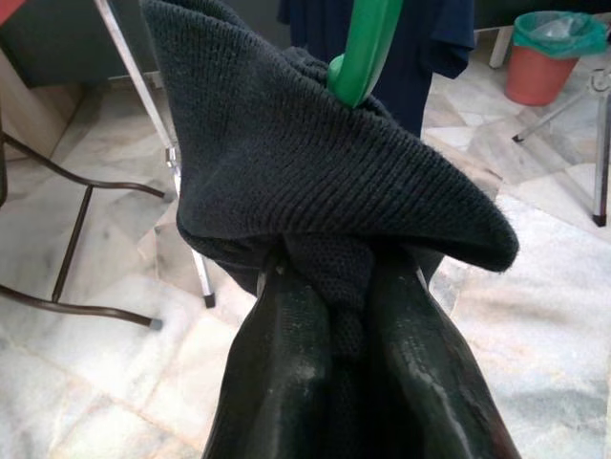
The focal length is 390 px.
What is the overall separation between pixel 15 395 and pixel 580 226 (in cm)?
143.6

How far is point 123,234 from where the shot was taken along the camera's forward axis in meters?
1.111

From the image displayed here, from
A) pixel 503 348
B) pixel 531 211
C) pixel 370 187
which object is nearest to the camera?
pixel 370 187

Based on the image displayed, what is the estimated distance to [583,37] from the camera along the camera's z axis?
4.155 feet

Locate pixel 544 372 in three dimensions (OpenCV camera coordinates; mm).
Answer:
(487, 300, 799)

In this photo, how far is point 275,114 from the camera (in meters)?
0.070

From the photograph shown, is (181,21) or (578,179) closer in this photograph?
(181,21)

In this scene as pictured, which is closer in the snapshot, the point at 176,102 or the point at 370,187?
the point at 370,187

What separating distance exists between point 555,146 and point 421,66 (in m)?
0.835

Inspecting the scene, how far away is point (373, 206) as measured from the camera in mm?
61

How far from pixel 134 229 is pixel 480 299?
95.8 cm

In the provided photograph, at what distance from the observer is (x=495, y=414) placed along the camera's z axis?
0.055 meters

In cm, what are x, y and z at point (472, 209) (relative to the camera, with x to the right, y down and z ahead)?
(2.7, -0.3, 6.5)

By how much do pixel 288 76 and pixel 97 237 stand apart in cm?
120.9

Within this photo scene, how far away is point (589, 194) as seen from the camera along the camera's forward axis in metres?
1.126

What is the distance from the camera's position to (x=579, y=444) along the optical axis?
2.332 ft

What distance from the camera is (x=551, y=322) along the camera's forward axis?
2.849 ft

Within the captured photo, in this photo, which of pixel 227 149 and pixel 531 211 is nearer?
pixel 227 149

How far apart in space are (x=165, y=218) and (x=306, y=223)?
3.835 feet

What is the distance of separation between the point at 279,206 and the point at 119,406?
0.897m

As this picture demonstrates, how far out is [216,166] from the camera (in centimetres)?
8.6

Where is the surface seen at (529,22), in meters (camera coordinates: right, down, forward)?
(0.799, -0.753, 1.405)

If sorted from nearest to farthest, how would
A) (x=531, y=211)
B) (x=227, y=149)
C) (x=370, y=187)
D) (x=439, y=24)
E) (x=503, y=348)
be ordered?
(x=370, y=187), (x=227, y=149), (x=439, y=24), (x=503, y=348), (x=531, y=211)
